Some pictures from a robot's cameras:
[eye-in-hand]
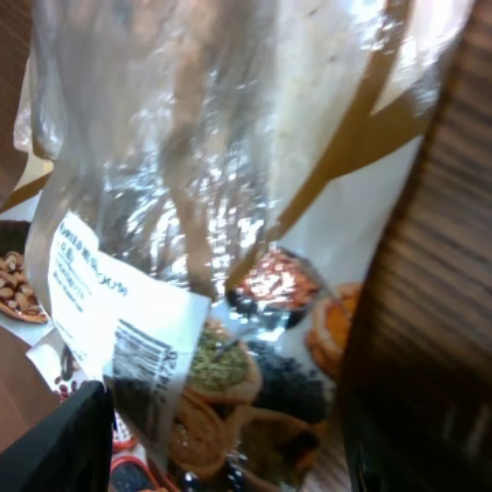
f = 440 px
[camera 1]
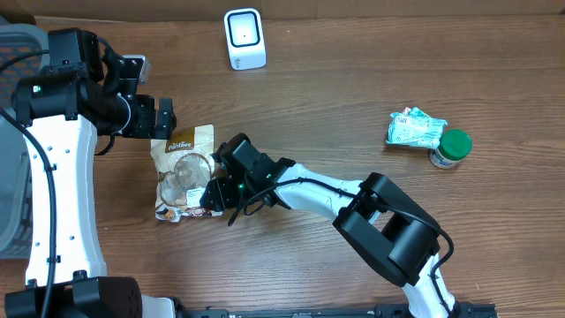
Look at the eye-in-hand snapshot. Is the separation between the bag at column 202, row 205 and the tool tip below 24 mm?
no
